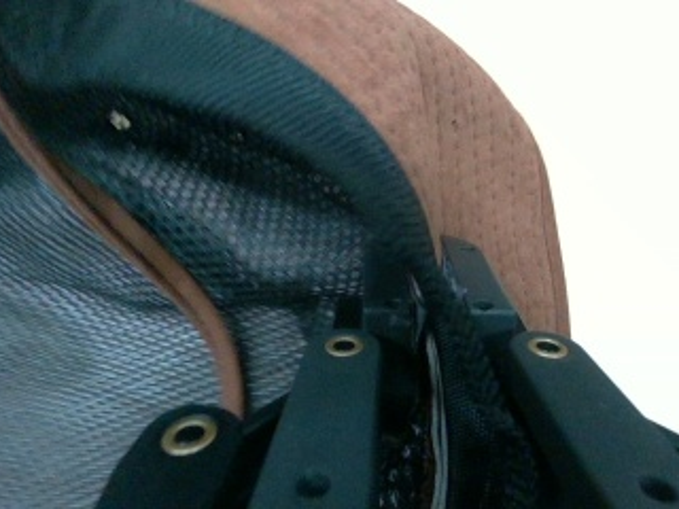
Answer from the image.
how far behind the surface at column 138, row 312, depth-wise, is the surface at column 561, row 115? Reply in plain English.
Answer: Estimated 78 millimeters.
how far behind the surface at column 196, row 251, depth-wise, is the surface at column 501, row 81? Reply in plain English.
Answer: Estimated 103 millimeters.
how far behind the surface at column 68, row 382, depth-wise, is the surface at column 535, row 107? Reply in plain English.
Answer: Estimated 85 millimeters.
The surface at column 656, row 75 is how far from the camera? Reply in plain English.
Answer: Looks like 237 millimeters.
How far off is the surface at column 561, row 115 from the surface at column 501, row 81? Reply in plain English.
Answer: About 36 millimeters, straight-line.
